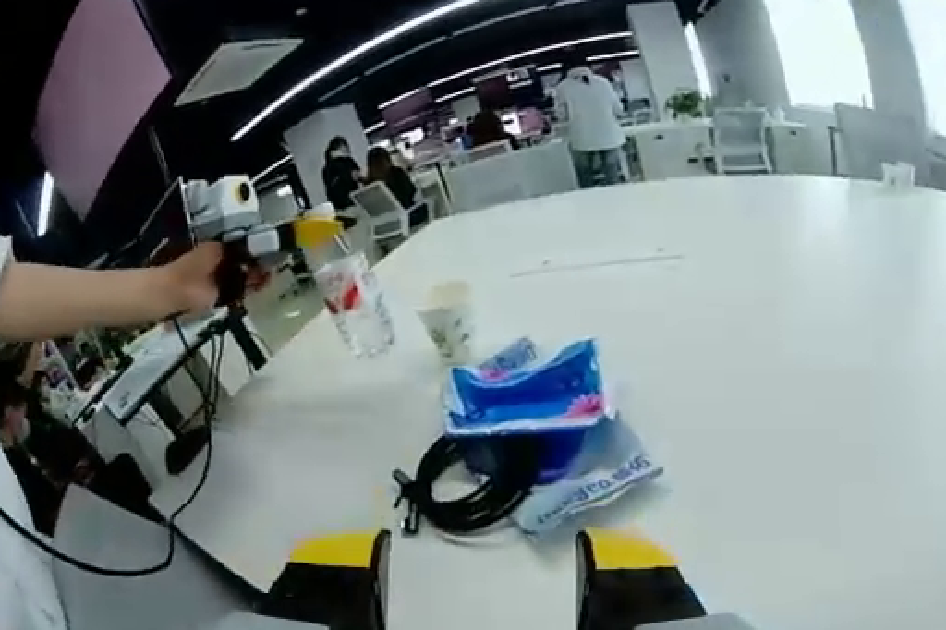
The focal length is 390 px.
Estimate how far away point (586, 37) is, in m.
3.76
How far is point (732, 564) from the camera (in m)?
0.18
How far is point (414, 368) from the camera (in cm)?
49.0
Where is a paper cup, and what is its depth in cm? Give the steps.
Position in the image: (446, 311)
Endpoints: (425, 325), (471, 321)
Apparent span = sqrt((471 - 425)^2 + (325 - 321)^2) = 46 px
True span: about 5.2 cm
Distance = focal length * true span / apparent span = 390 * 5.2 / 46 = 44.1 cm
